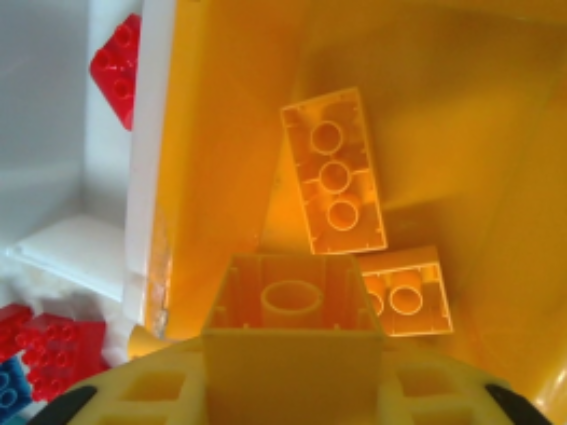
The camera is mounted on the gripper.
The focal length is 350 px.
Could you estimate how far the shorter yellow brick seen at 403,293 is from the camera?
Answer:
5.7 inches.
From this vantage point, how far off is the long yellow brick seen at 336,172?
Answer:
5.4 inches.
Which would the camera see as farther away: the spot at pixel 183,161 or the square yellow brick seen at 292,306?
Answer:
The spot at pixel 183,161.
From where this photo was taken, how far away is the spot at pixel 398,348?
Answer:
3.1 inches.
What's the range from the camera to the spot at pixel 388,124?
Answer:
5.9 inches.
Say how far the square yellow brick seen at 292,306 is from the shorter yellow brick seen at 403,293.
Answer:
3.2 inches.
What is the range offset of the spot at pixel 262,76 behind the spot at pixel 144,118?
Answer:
1.1 inches.
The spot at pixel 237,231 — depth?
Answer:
5.9 inches.
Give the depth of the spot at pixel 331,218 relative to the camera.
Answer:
5.5 inches.
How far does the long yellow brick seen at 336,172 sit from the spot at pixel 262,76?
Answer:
1.8 inches.
